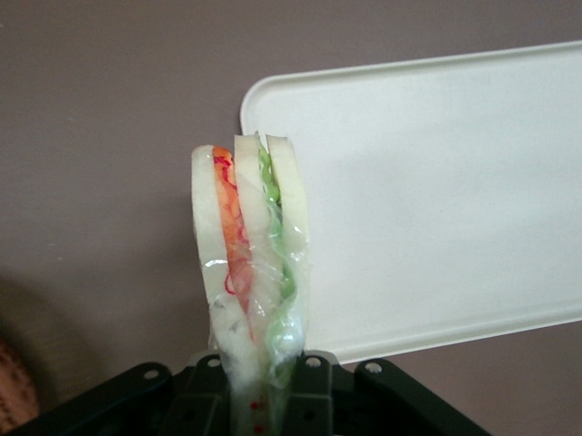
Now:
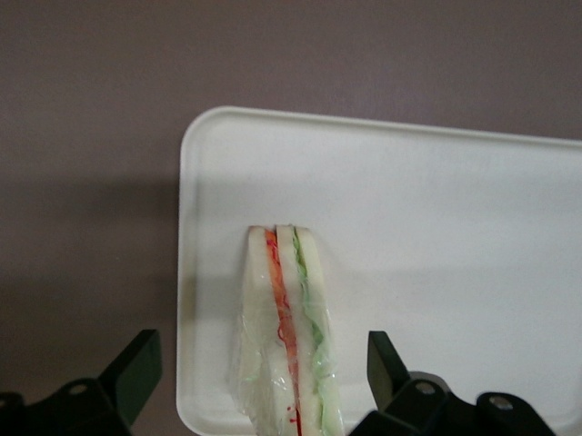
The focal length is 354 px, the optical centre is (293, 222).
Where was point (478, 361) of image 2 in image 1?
[525, 254]
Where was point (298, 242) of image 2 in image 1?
moved
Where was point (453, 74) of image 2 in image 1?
[443, 13]
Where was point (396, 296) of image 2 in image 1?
[440, 210]
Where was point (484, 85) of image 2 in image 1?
[470, 17]
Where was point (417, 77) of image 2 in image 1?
[415, 22]
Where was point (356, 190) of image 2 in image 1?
[386, 125]
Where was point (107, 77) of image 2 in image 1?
[169, 76]
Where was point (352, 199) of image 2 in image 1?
[384, 133]
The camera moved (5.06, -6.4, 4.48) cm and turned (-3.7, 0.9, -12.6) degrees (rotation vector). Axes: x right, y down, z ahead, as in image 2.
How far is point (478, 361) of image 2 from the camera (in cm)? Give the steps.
In image 1: (525, 254)
Lens distortion: small
Without the rotation = (525, 254) rotated by (3.7, -0.9, 12.6) degrees = (506, 279)
Shift in y = 279 - 361 = -82 px
Pixels from centre = 279 - 222 = 57 px
Depth = (focal length * move down - pixels from centre * move ahead) / shift = (354 * (-6.4) - 57 * 4.48) / (-82) = (-2265.6 - 255.36) / (-82) = -2520.96 / (-82) = 30.7 cm
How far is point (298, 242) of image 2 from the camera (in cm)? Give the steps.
In image 1: it moved, so can't triangulate
Depth by eye: about 26.6 cm
